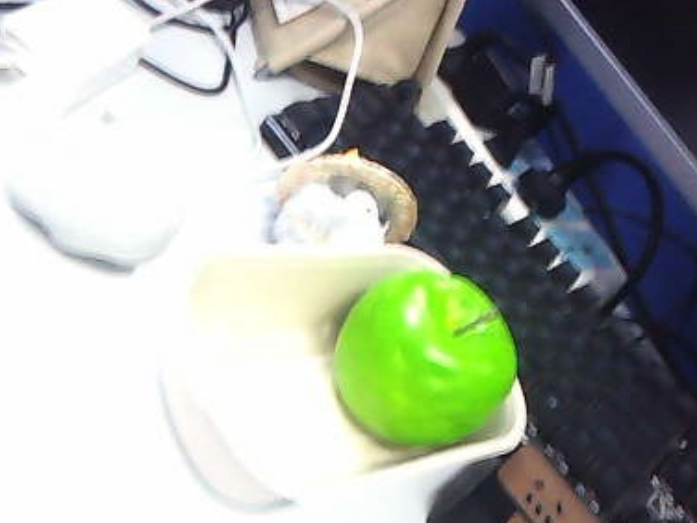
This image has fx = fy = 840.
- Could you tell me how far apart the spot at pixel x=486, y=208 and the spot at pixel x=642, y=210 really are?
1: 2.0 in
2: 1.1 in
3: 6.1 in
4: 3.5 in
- 3
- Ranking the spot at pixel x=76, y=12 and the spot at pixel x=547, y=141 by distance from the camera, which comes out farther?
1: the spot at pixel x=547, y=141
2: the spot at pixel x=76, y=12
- 1
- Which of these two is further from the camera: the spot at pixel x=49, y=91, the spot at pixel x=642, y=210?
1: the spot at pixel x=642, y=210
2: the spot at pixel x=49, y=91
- 1
